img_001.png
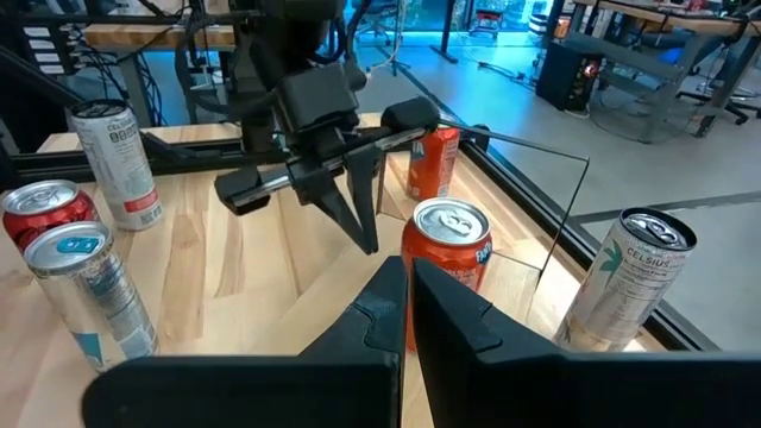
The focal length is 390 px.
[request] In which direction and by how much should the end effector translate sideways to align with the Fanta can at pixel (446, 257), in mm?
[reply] The side-to-side move that centers the gripper on the Fanta can at pixel (446, 257) is 33 millimeters to the right.
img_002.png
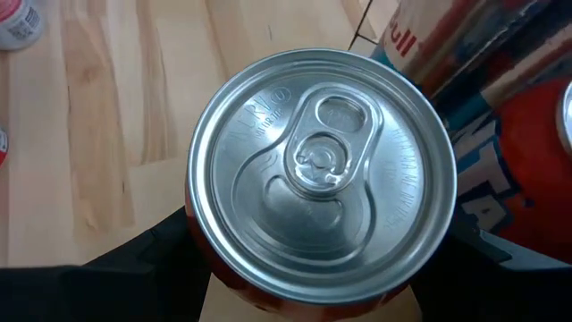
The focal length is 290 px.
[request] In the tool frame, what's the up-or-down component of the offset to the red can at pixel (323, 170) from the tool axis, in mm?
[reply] In the wrist view, the vertical jog that puts the tool tip in line with the red can at pixel (323, 170) is 29 millimeters up.
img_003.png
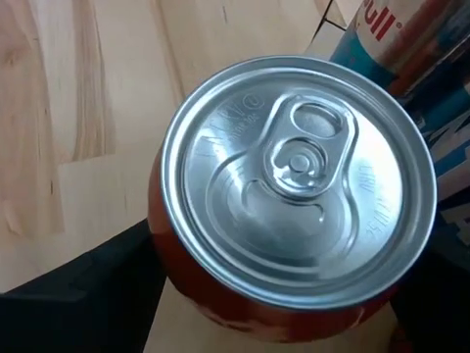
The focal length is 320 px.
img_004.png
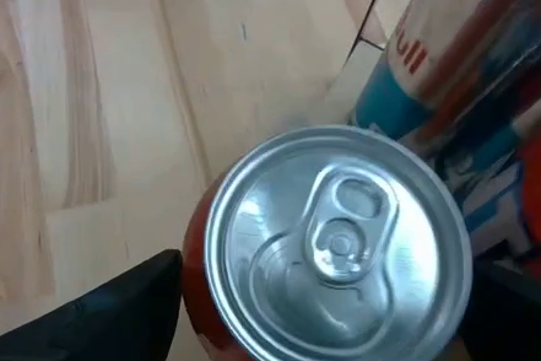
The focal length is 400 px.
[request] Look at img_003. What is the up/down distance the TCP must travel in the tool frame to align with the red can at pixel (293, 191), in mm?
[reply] In the gripper frame, the red can at pixel (293, 191)'s up/down displacement from the approach line is 27 millimeters up.
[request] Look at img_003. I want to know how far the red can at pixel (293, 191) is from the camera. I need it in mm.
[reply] In camera coordinates, the red can at pixel (293, 191) has a depth of 71 millimeters.
